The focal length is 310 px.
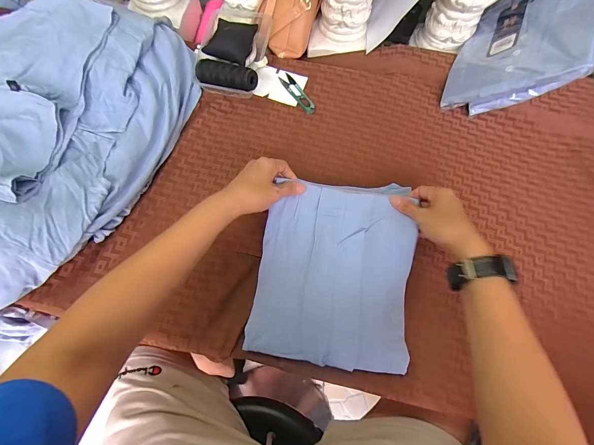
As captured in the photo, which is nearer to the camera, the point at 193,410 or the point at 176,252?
the point at 176,252

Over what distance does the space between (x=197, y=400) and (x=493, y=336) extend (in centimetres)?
42.9

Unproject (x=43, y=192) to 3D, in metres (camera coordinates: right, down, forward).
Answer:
(-0.362, -0.044, 0.438)

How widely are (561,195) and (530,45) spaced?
0.245 meters

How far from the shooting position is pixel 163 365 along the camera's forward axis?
1.714 ft

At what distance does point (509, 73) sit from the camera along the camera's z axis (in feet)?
1.586

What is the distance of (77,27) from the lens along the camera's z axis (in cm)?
50.0

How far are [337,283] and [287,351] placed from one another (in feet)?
0.354

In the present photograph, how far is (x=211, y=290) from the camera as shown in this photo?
448mm

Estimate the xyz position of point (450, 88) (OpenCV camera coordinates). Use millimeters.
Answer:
(282, -246, 567)

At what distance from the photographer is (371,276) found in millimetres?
427

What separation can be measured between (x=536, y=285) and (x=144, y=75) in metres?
0.705

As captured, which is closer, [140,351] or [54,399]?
[54,399]

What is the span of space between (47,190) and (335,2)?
580mm

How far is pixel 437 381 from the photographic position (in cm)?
41.6

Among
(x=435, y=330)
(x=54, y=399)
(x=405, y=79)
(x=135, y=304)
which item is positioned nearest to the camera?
(x=54, y=399)

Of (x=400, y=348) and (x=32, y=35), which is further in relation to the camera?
(x=32, y=35)

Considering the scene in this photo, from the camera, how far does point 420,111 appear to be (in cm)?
57.5

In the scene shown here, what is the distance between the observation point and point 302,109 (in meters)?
0.571

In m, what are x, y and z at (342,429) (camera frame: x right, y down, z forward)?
(0.077, 0.353, 0.528)

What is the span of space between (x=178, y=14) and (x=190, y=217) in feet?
1.812

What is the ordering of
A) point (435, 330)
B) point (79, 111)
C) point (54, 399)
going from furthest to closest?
point (79, 111), point (435, 330), point (54, 399)

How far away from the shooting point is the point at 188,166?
524 mm
